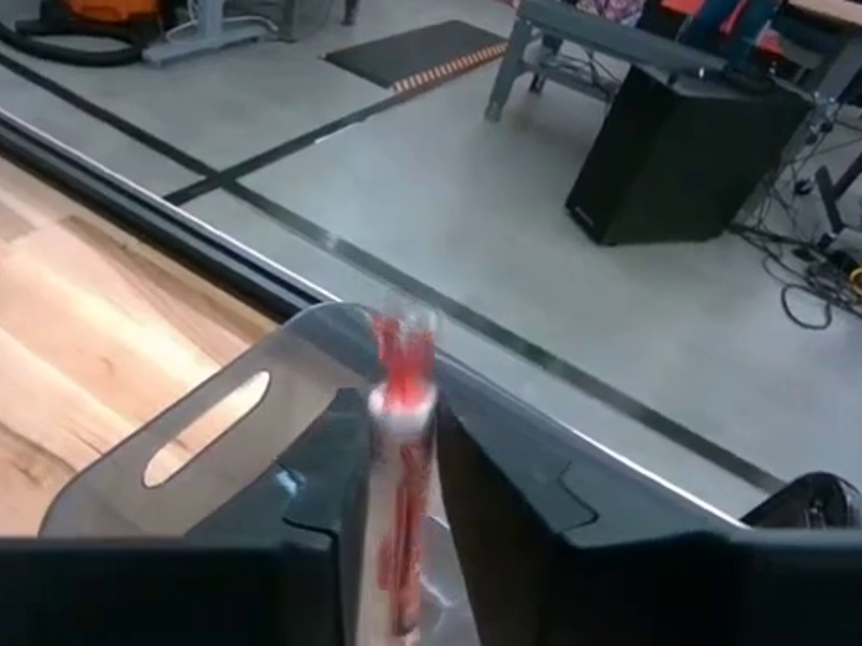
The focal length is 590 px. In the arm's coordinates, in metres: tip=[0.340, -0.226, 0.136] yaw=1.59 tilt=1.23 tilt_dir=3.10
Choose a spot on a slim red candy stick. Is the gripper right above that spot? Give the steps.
Slim red candy stick: at (401, 447)
Spot straight below the gripper: (417, 418)
Gap right in the picture ≈ -0.003 m
Gap up in the picture ≈ -0.006 m
Picture right, in the arm's axes = (cos(yaw), sin(yaw)) = (cos(1.59), sin(1.59)) = (-0.019, 1.000)
Picture up, in the arm's axes = (-sin(yaw), cos(yaw)) = (-1.000, -0.019)
Move = gap right × picture right + gap up × picture up = -0.003 × (-0.019, 1.000) + (-0.006) × (-1.000, -0.019) = (0.006, -0.003) m
New position = tip + move = (0.340, -0.226) + (0.006, -0.003) = (0.346, -0.229) m
Distance to move = √(0.006² + (-0.003)²) = 0.007 m
Lined up (within 0.02 m)? 0.007 < 0.02, so yes
